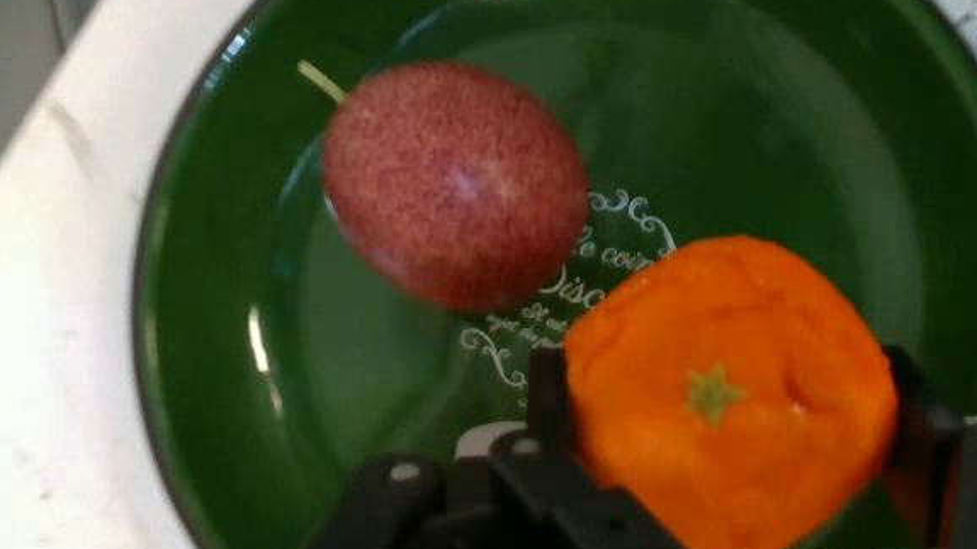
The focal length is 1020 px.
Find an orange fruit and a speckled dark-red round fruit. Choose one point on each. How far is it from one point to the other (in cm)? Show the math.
Orange fruit: pixel (733, 393), depth ≈ 15.6 cm
Speckled dark-red round fruit: pixel (452, 177), depth ≈ 22.7 cm
Offset in the image plane ≈ 6.0 cm
Depth offset = 22.7 - 15.6 = 7.1 cm
Total distance = √(offset in the image plane² + depth offset²) = √(6.0² + 7.1²) = 9.3 cm
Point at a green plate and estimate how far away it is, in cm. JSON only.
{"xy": [801, 68], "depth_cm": 27.0}
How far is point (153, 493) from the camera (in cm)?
28.9
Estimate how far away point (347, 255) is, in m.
0.286
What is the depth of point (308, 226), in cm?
28.8
